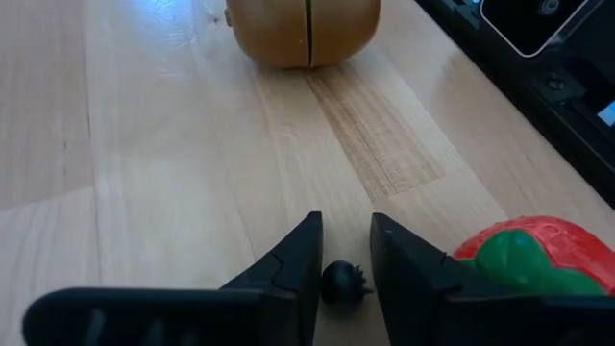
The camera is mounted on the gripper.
What is the distance between the camera and the point at (374, 228)? Give it in millimeters. Format: JSON
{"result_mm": 92}
Estimate the camera's range to the point at (502, 59). Give it in millimeters. Format: JSON
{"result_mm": 152}
Note to self: check how much farther the point at (293, 211) is from the camera than the point at (272, 305). Give it in millimeters. Format: JSON
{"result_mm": 76}
Looking at this photo, is the point at (232, 212) or the point at (595, 316) farther from where the picture was taken? Format: JSON
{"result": "point at (232, 212)"}
How far off is the point at (269, 321) from whoever took this picture? Give it in millimeters. Format: JSON
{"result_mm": 36}
Measure how far the point at (595, 316) and the point at (269, 321) are from each other. Give it in millimeters. Format: JSON
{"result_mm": 37}
